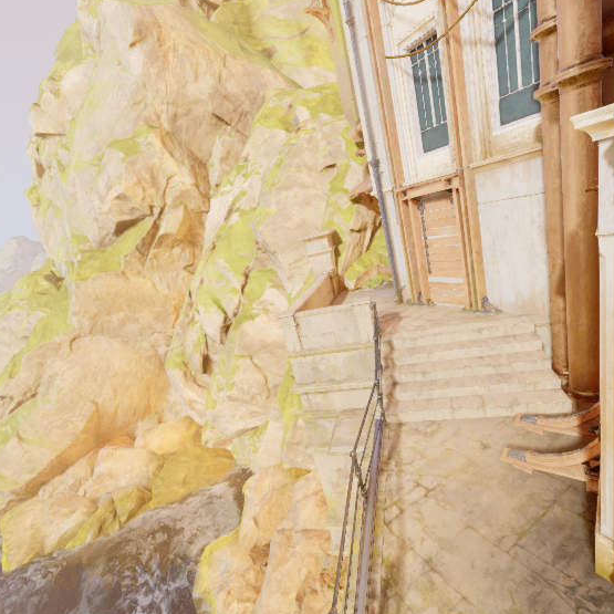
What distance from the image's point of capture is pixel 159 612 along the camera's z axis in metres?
13.6

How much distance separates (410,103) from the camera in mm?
9839

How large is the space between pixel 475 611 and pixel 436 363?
16.3ft

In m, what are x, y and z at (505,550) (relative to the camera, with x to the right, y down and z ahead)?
(2.50, 3.09, 4.34)

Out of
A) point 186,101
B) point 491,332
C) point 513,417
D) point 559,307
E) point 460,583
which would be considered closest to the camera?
point 460,583

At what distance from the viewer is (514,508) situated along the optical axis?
4867 mm

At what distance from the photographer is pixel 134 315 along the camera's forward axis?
20.5m

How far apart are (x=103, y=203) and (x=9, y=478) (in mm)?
15480

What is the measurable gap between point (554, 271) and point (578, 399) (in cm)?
252

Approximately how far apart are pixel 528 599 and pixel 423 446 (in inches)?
111

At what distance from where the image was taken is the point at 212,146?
19904 millimetres

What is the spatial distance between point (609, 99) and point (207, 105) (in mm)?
18066

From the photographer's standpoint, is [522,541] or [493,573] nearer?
[493,573]

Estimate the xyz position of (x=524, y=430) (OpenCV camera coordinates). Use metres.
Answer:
(3.92, 2.25, 6.28)

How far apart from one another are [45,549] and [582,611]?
22865mm

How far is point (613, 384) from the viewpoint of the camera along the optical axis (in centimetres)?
319

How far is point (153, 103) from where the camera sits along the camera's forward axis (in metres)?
18.5

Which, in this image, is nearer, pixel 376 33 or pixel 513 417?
pixel 513 417

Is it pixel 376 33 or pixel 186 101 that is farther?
pixel 186 101

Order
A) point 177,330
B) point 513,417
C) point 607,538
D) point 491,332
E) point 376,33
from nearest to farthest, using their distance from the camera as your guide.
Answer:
point 607,538 → point 513,417 → point 491,332 → point 376,33 → point 177,330

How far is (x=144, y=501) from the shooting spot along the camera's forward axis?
1847cm

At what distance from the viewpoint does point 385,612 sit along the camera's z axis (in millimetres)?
3974

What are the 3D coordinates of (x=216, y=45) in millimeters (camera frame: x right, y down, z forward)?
(-4784, -13659, 19330)
